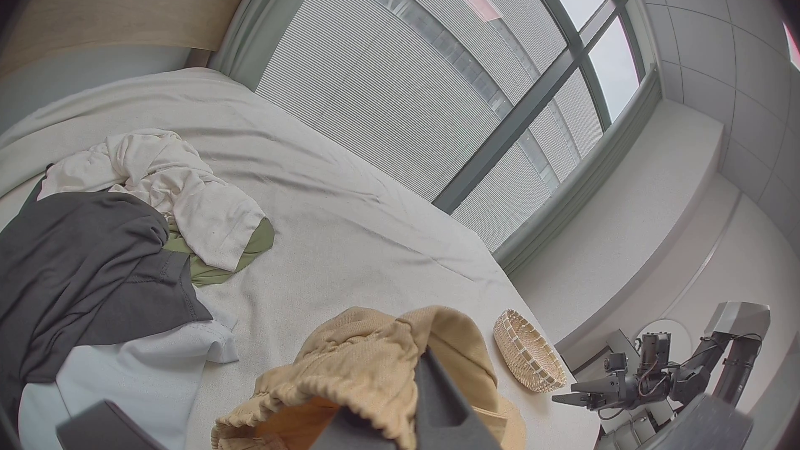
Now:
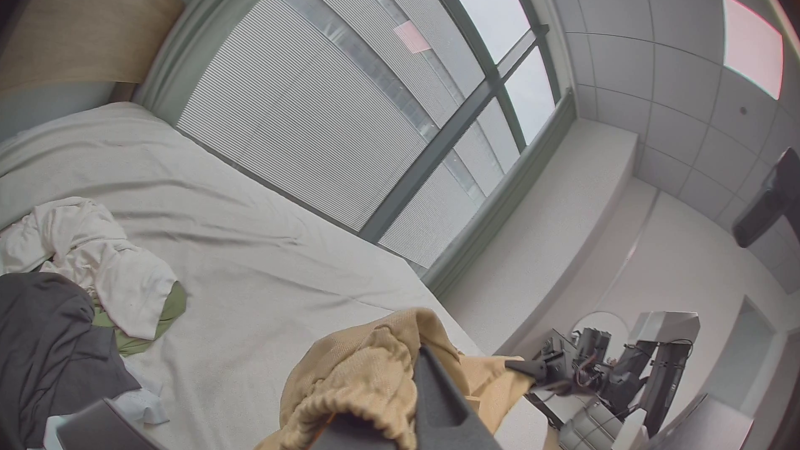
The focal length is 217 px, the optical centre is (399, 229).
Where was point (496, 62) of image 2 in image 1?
[578, 30]
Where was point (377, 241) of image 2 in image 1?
[450, 214]
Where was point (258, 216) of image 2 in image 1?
[341, 175]
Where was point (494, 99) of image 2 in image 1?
[576, 70]
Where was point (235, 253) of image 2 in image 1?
[322, 202]
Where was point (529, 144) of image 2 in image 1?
[612, 123]
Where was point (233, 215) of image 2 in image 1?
[318, 170]
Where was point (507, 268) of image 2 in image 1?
[580, 256]
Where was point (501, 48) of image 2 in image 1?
[582, 14]
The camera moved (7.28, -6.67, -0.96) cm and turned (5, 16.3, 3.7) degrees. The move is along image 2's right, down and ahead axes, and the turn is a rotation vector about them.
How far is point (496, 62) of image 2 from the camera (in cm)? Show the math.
Same point in image 1: (578, 30)
Lens distortion: too large to triangulate
Depth by eye ≈ 142.5 cm
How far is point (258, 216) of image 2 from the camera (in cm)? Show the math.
Same point in image 1: (341, 175)
Lens distortion: too large to triangulate
Depth by eye ≈ 68.6 cm
